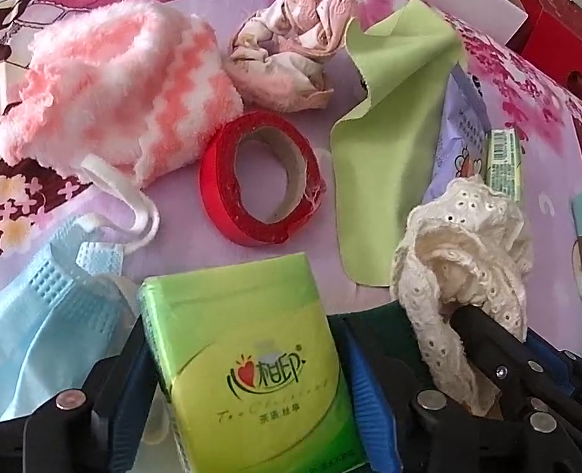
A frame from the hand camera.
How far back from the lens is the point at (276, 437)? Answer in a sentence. Measured from the camera, the point at (276, 437) is 89 millimetres away.
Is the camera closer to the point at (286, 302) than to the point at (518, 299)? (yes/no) yes
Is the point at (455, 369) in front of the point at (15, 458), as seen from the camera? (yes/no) no
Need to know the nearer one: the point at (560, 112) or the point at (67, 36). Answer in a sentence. Measured from the camera, the closer of the point at (560, 112) and the point at (67, 36) is the point at (67, 36).
